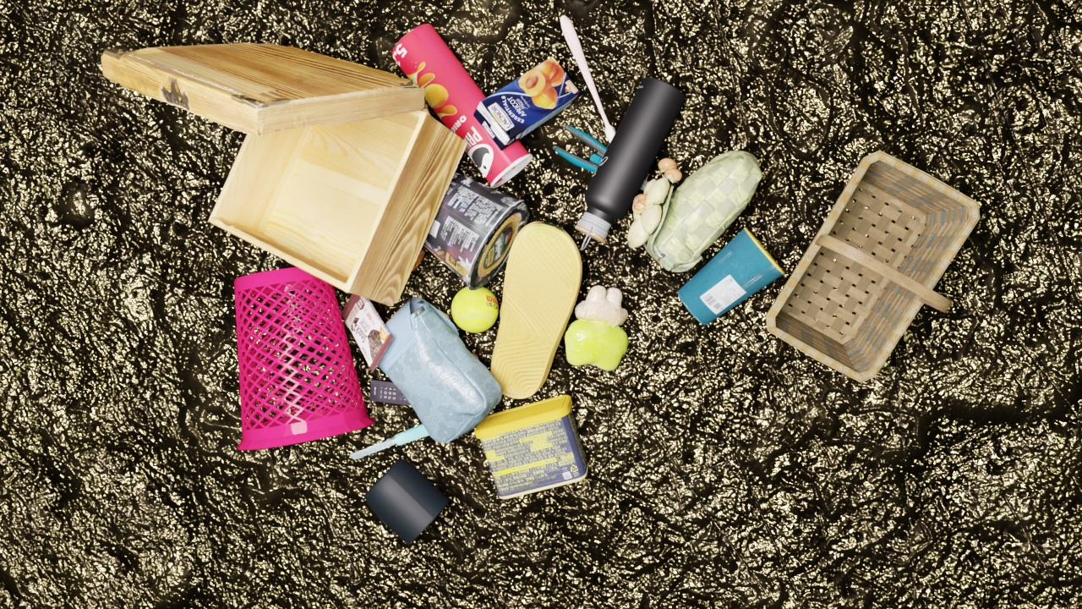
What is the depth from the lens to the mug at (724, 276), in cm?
100.9
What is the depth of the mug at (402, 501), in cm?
112.6
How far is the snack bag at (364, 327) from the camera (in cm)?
106.9
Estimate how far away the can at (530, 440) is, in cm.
108.0
